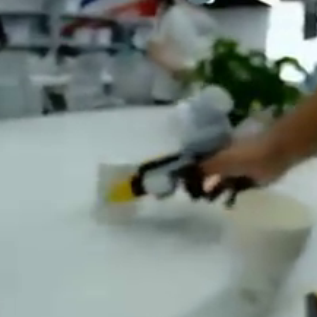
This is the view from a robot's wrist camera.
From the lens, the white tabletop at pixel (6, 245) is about 343 mm away.
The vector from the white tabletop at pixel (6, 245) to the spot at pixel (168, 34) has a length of 1507 mm.
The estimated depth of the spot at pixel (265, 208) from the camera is 261 mm.
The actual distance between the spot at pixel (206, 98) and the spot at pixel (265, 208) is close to 155 mm.
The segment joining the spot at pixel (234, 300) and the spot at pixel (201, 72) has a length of 719 mm.
